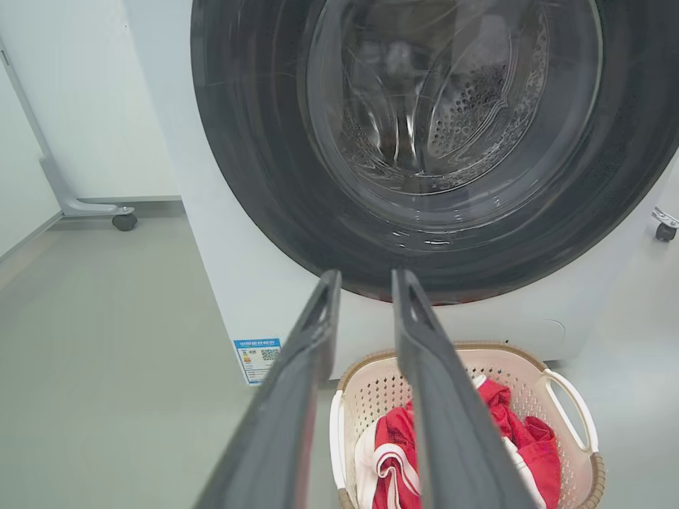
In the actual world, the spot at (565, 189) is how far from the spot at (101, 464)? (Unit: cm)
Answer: Approx. 75.9cm
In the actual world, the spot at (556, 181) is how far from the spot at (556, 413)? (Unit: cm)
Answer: Approx. 30.2cm
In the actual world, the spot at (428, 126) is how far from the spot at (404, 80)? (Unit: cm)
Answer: Approx. 6.1cm
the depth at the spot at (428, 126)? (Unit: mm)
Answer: Approx. 411mm
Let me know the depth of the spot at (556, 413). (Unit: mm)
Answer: Approx. 424mm
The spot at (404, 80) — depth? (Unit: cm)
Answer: Approx. 38.0cm
